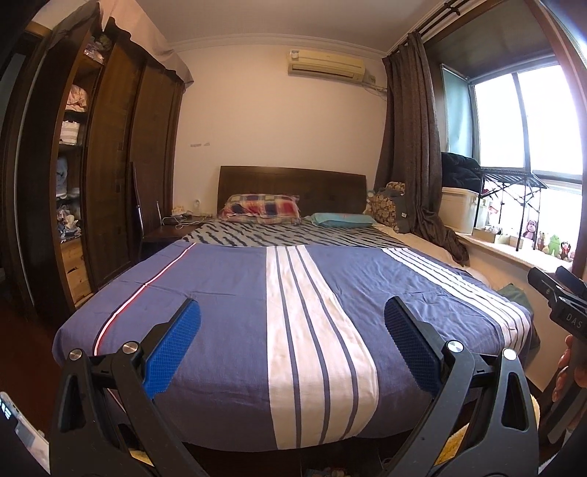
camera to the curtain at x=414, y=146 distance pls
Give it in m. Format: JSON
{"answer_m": 1.58}
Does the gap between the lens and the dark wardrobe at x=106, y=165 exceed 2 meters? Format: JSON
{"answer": false}
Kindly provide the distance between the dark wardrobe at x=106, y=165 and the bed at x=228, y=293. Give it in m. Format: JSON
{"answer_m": 1.33}
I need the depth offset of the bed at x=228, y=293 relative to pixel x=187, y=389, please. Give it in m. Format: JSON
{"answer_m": 0.33}
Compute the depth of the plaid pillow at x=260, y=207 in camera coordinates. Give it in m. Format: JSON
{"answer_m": 1.82}
